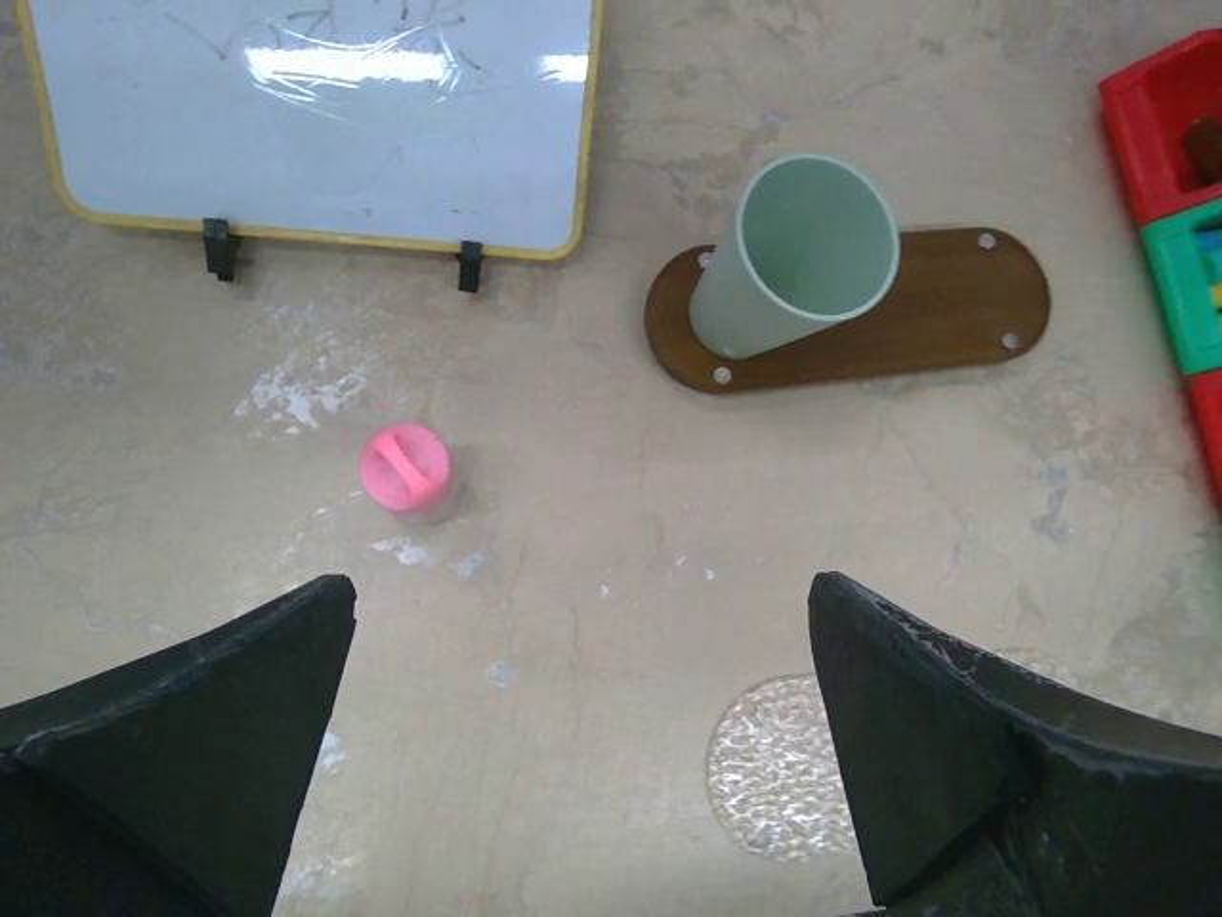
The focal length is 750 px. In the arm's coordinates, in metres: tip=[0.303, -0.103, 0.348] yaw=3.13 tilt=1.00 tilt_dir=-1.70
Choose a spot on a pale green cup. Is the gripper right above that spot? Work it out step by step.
Pale green cup: pixel (804, 262)
Spot straight below the gripper: (507, 588)
Offset right in the image ≈ 0.162 m
Offset up in the image ≈ 0.186 m
Image right, in the arm's axes = (cos(yaw), sin(yaw)) = (cos(3.13), sin(3.13)) = (-1.000, 0.012)
Image up, in the arm's axes = (-sin(yaw), cos(yaw)) = (-0.012, -1.000)
Move = offset right × image right + offset up × image up = 0.162 × (-1.000, 0.012) + 0.186 × (-0.012, -1.000) = (-0.164, -0.184) m
Target = tip + move = (0.303, -0.103) + (-0.164, -0.184) = (0.139, -0.287) m
Distance to move = √((-0.164)² + (-0.184)²) = 0.246 m
Lined up (within 0.02 m)? 0.246 ≥ 0.02, so no
